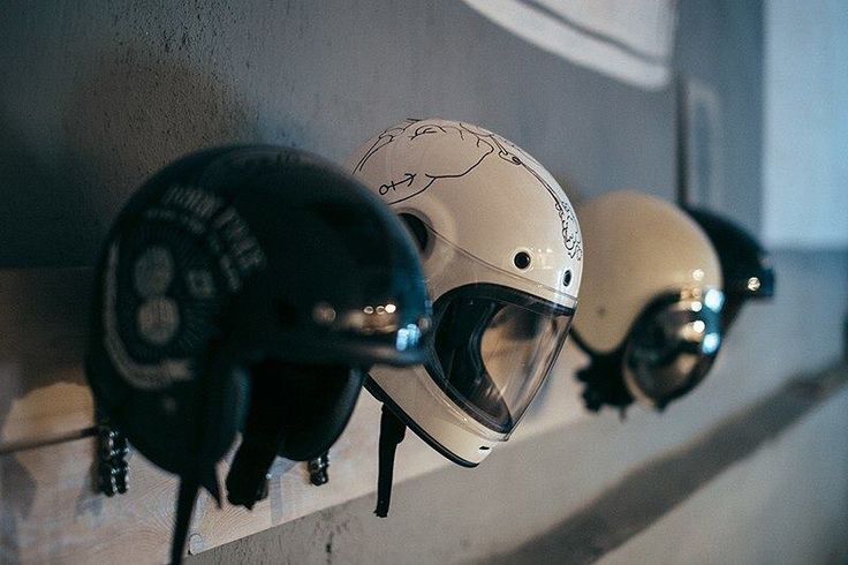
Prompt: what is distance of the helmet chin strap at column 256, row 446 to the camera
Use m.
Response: Approximately 0.878 meters

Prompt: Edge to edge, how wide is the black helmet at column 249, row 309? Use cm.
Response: Approximately 22.4 centimeters

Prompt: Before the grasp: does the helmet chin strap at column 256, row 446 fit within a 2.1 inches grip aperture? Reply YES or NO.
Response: YES

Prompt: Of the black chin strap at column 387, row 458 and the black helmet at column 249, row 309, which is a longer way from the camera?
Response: The black chin strap

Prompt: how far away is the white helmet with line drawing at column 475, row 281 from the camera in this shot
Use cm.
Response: Approximately 93.0 centimeters

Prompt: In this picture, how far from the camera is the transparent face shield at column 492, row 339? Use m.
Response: Approximately 0.975 meters

